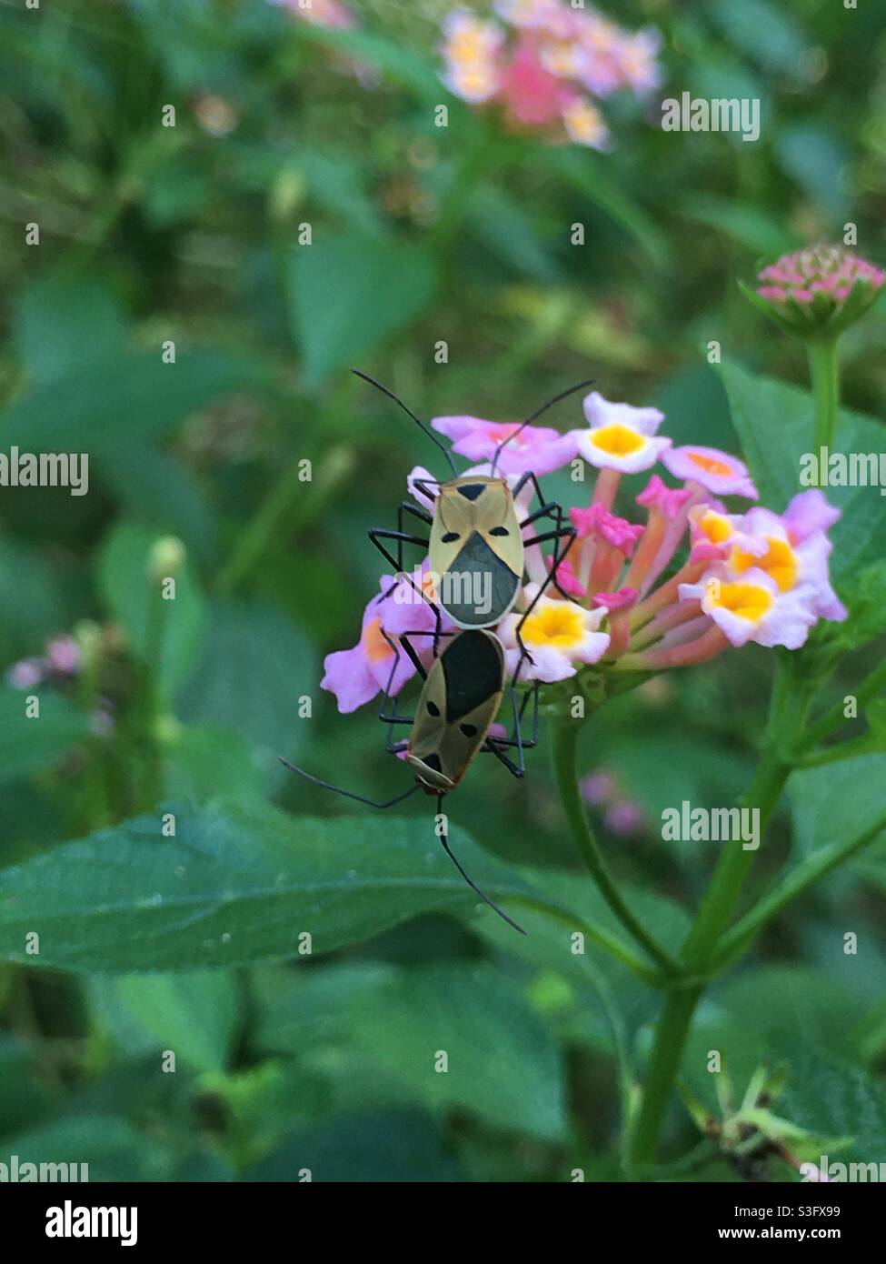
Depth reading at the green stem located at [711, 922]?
~167 millimetres.

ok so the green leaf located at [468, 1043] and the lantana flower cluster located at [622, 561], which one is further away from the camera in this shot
The green leaf.

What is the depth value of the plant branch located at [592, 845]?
~160 millimetres.

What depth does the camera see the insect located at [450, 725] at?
~152 millimetres.

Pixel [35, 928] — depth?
~150 millimetres.

